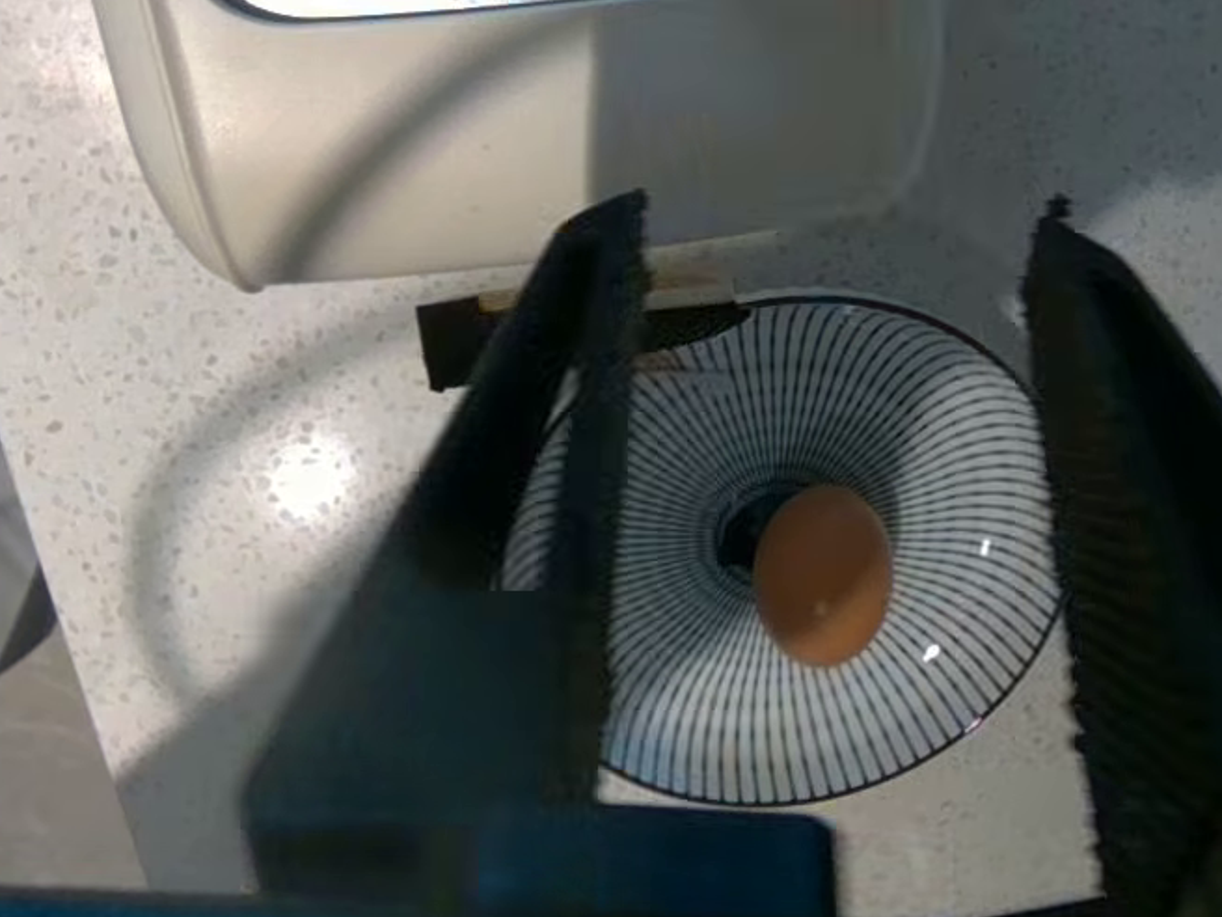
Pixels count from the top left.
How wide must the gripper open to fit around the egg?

about 4.0 cm

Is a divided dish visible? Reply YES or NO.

NO

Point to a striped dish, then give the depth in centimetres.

(643,683), 37.8 cm

